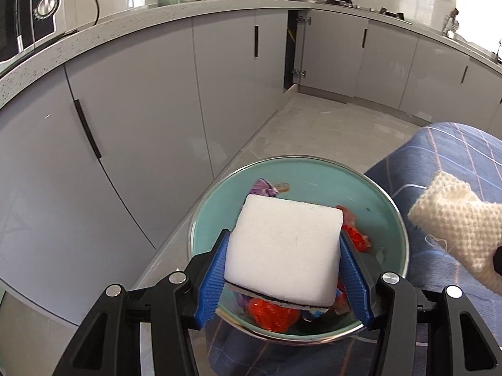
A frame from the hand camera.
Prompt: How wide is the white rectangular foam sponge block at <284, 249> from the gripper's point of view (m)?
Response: 0.055 m.

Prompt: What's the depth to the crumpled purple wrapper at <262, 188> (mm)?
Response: 287 mm.

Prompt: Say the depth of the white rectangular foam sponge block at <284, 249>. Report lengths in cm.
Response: 10.8 cm.

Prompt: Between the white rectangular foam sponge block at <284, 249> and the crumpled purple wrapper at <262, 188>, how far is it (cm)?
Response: 18.3 cm.

